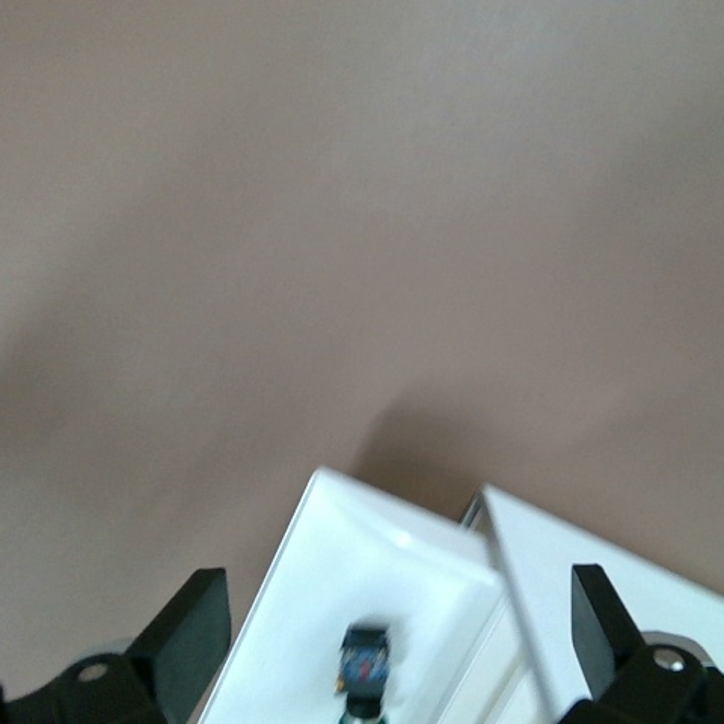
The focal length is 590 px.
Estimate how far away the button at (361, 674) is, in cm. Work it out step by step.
Physical span ≈ 3.7 cm
Edges: (338, 674), (388, 674)
Span in the image = 388 − 338 = 50 px
Depth = focal length × physical span / span in the image = 590 × 3.7 / 50 = 43.7 cm
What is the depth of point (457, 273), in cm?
48.3
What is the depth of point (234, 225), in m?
0.465
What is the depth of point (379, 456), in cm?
50.9
